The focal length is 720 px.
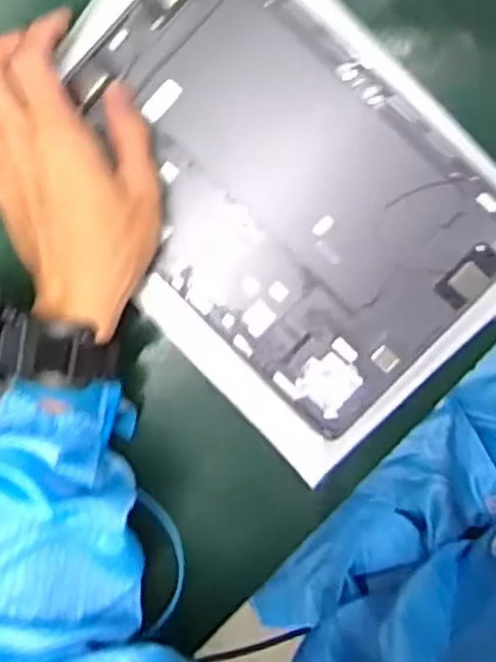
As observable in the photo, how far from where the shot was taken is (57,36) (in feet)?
1.203

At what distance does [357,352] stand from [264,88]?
16.0 cm

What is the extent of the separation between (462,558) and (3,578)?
0.260 m

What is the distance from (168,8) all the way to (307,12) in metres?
0.078

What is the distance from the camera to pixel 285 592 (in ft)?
1.873

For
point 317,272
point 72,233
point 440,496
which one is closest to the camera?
point 72,233

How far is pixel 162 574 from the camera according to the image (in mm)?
428

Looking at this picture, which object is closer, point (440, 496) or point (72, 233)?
point (72, 233)

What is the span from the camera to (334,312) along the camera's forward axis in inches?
16.40

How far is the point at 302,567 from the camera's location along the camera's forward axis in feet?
1.828

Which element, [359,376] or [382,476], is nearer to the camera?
[359,376]

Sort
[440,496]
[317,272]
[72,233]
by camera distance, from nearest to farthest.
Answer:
1. [72,233]
2. [317,272]
3. [440,496]

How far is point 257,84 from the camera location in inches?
15.63

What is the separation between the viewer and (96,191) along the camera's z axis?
0.370 metres

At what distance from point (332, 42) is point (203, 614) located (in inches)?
13.65

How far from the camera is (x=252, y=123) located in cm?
40.3

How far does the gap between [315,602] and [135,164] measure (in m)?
0.341

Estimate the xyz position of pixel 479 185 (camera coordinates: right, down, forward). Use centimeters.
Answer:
(12.8, -8.1, 39.6)

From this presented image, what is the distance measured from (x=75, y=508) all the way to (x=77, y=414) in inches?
1.84

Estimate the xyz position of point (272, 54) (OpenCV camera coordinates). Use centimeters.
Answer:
(1.4, -15.5, 39.3)

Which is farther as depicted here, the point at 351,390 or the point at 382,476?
the point at 382,476

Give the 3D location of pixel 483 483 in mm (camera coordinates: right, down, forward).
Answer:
(162, 104, 514)

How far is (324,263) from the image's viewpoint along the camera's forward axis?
1.354 feet
